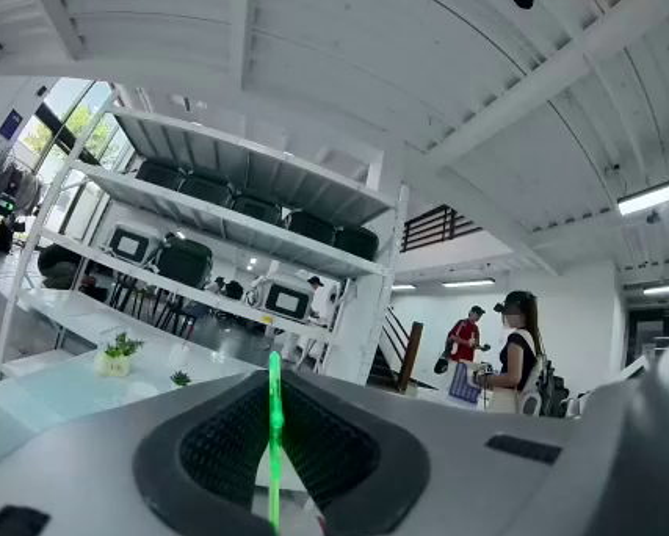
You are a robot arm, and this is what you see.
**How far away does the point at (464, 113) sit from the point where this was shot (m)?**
1.75 meters.

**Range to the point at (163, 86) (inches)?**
57 inches.

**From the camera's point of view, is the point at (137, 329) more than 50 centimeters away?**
Yes.

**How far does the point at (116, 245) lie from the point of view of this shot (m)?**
0.94 meters.

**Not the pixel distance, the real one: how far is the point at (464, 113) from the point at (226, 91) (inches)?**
82 inches.

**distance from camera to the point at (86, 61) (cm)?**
104 centimeters.

